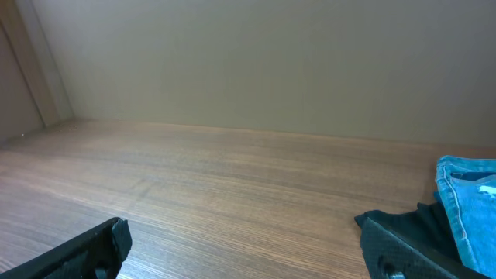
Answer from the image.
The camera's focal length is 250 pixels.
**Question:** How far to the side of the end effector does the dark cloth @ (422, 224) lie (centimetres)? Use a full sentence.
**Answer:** The lateral shift required before the jaws line up with the dark cloth @ (422, 224) is 23.0 centimetres right.

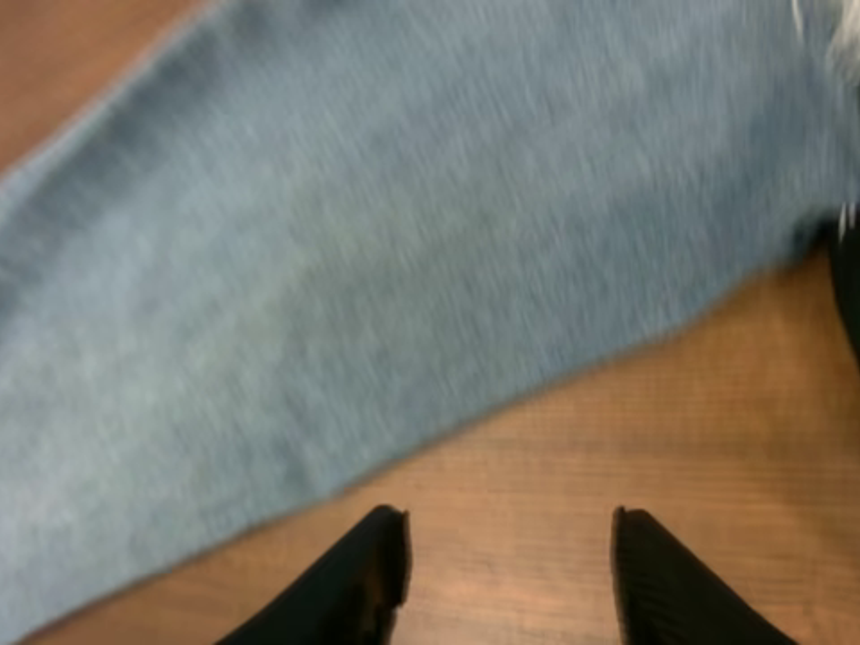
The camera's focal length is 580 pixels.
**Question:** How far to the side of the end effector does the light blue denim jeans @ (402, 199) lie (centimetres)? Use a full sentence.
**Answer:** The lateral shift required before the jaws line up with the light blue denim jeans @ (402, 199) is 3.3 centimetres left.

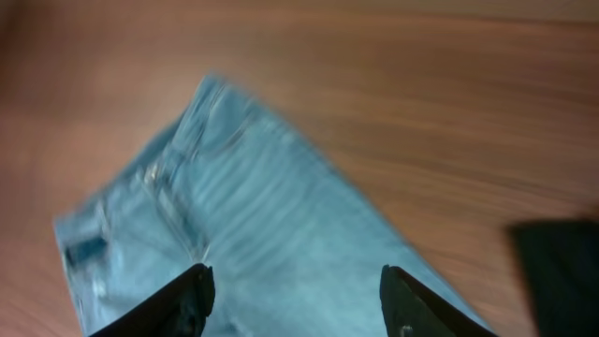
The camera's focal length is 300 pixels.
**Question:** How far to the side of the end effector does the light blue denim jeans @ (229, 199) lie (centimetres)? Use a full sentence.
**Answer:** The lateral shift required before the jaws line up with the light blue denim jeans @ (229, 199) is 9.9 centimetres left.

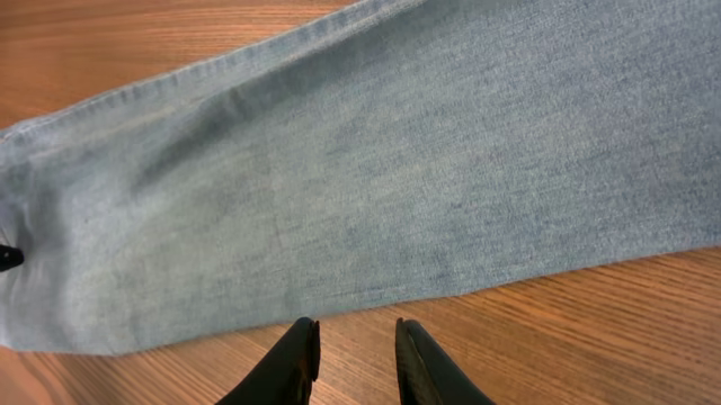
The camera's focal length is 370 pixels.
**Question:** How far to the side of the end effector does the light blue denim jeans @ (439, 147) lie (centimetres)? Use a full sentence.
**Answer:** The lateral shift required before the jaws line up with the light blue denim jeans @ (439, 147) is 4.4 centimetres right.

